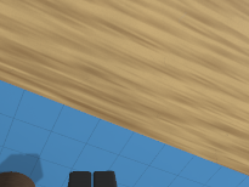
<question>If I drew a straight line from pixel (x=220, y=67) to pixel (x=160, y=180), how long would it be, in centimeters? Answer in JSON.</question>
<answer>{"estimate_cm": 10.2}</answer>
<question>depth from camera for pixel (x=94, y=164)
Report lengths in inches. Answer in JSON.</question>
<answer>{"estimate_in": 7.6}</answer>
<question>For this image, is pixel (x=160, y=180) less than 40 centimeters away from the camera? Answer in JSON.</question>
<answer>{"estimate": true}</answer>
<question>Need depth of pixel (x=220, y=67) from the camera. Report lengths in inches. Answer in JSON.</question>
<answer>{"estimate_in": 6.7}</answer>
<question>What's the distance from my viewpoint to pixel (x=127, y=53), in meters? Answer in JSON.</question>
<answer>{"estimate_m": 0.156}</answer>
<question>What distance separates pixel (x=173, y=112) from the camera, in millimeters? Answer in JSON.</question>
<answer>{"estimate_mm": 180}</answer>
